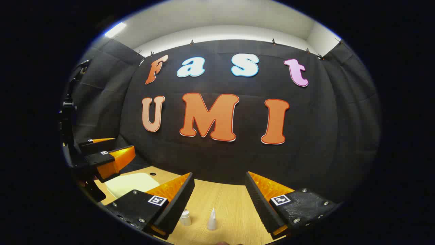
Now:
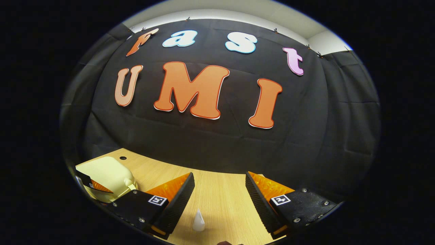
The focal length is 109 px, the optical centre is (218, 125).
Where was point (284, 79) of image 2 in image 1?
[290, 94]
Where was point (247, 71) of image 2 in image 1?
[255, 95]
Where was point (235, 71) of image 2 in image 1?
[243, 96]
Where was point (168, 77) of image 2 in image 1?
[188, 108]
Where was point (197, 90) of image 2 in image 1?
[214, 118]
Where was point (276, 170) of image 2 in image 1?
[293, 180]
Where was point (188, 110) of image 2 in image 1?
[208, 135]
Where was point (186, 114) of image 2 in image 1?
[207, 138]
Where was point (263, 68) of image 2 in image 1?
[268, 88]
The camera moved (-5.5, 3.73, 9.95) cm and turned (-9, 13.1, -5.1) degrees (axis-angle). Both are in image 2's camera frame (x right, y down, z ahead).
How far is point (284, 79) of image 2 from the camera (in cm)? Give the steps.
Match in image 1: (290, 94)
Lens distortion: too large to triangulate
Depth by eye ≈ 52.4 cm
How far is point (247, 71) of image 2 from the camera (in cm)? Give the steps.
Match in image 1: (255, 95)
Lens distortion: too large to triangulate
Depth by eye ≈ 51.2 cm
